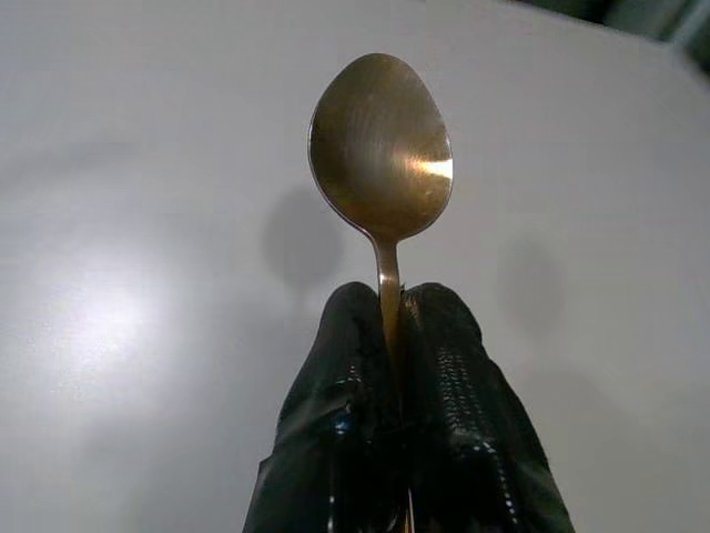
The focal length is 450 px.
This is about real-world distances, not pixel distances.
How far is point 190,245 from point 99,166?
67mm

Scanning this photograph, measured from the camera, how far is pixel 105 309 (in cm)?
19.0

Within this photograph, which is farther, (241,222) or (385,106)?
(241,222)

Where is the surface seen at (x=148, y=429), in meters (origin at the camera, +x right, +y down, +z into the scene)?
(-0.078, 0.063, 0.169)

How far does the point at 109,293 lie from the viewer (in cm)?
19.4

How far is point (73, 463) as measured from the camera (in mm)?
156

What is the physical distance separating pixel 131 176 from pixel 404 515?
0.722 feet

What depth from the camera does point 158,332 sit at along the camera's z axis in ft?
0.622

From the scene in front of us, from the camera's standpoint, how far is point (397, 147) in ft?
0.409

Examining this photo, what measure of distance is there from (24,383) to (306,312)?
0.113m

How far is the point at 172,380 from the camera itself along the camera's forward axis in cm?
18.1

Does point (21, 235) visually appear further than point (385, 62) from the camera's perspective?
Yes

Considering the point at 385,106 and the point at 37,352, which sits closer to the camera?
the point at 385,106

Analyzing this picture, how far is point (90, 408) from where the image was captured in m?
0.167

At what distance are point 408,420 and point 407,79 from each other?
98 millimetres

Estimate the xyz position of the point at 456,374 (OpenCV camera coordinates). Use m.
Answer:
(0.015, 0.017, 0.068)

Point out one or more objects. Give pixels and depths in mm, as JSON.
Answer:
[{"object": "spoon", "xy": [379, 150], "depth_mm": 123}]

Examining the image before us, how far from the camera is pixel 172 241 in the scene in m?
0.215
